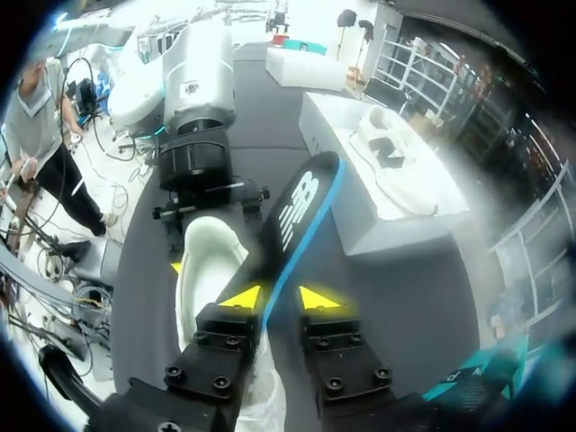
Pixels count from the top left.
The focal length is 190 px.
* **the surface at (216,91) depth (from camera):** 17.3 cm
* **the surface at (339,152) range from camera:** 27.4 cm
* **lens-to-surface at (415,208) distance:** 30.8 cm
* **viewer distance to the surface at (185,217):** 21.2 cm
